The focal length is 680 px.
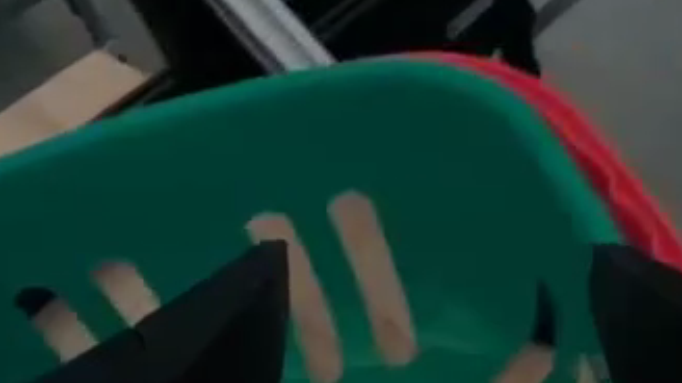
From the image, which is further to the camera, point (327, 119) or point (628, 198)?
point (327, 119)

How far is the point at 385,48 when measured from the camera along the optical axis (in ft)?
1.254

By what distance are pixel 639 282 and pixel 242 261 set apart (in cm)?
5.5

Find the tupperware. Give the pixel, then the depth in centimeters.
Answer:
[333,196], 20.0 centimeters

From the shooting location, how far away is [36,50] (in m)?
2.265

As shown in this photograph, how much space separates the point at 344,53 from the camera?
0.370 metres

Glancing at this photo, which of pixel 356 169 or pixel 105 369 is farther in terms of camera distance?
pixel 356 169

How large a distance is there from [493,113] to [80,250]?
0.134 metres

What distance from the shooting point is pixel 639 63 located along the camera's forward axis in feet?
4.922

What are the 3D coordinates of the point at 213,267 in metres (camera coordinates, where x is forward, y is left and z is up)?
(0.219, 0.040, -0.024)

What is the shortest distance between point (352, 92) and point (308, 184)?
33 millimetres

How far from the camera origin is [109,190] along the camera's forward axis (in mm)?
203

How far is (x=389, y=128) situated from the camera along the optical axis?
0.184 meters

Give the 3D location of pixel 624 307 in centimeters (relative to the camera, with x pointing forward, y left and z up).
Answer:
(9.3, -4.0, -1.6)

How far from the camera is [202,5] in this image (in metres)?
0.293

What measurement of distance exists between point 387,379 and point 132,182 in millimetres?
98

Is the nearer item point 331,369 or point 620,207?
point 620,207

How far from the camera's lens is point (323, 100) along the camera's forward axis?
186 millimetres
